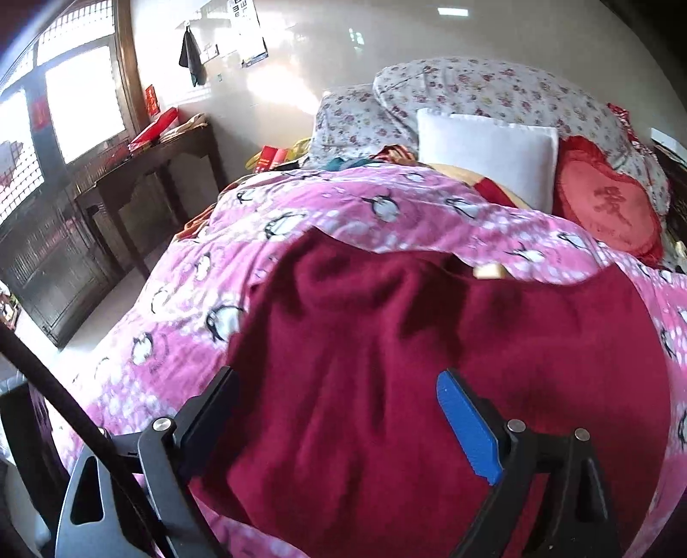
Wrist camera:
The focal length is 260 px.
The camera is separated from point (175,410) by 0.20 m.
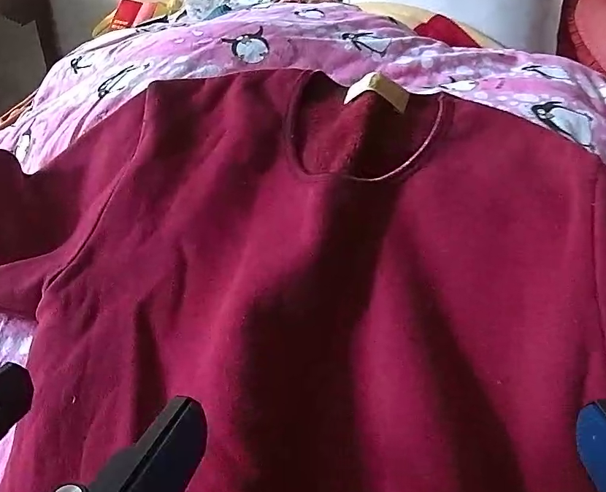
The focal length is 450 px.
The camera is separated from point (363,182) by 0.24 m.
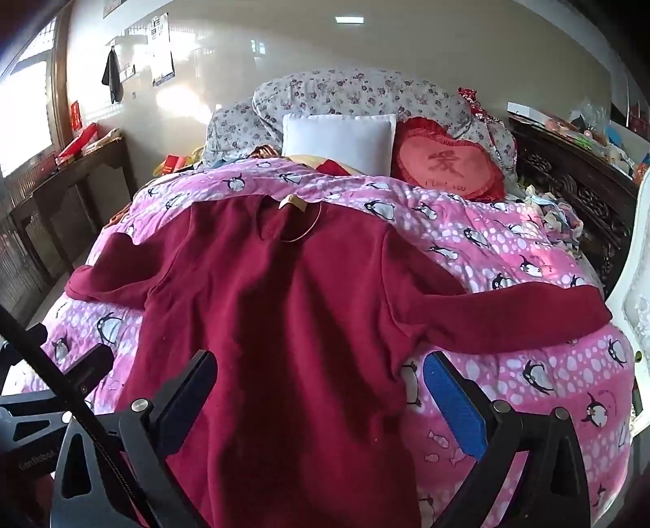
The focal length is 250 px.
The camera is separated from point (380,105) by 0.73 m.
